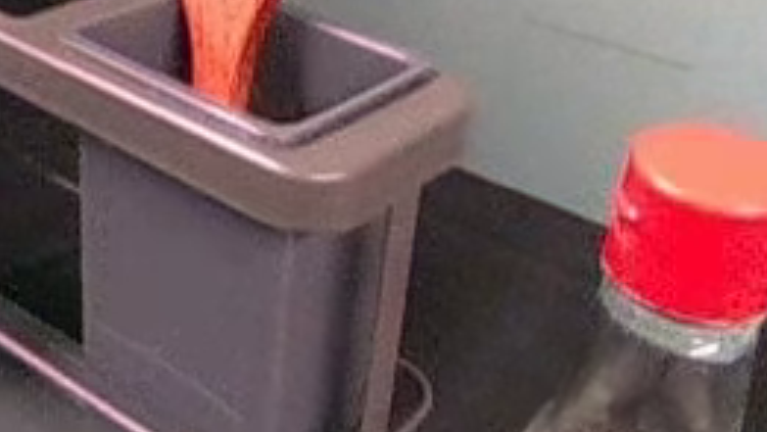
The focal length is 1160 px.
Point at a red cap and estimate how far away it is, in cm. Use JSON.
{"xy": [706, 239], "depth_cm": 18.3}
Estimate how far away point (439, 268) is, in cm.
46.0
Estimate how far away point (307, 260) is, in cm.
22.4
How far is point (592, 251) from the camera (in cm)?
47.9
